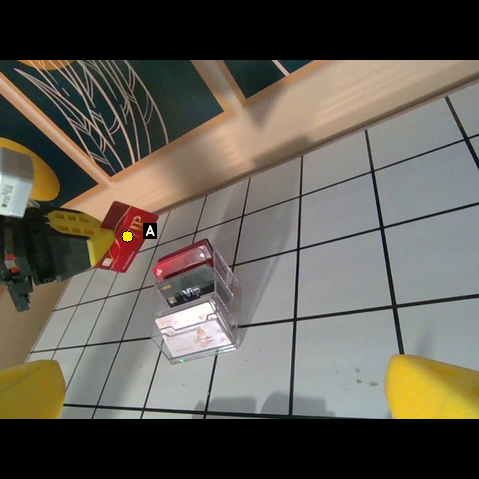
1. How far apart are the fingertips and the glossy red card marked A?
0.277 m
